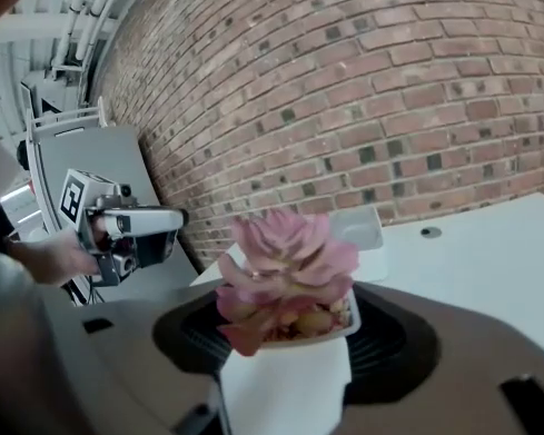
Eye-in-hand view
Q: Tell me by how much pixel 181,166 is farther from the camera than pixel 223,91.
A: 25.7 cm.
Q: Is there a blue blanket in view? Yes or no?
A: No.
Q: Please tell me the depth of the small white pot as seen from the camera.
A: 6.6 cm.
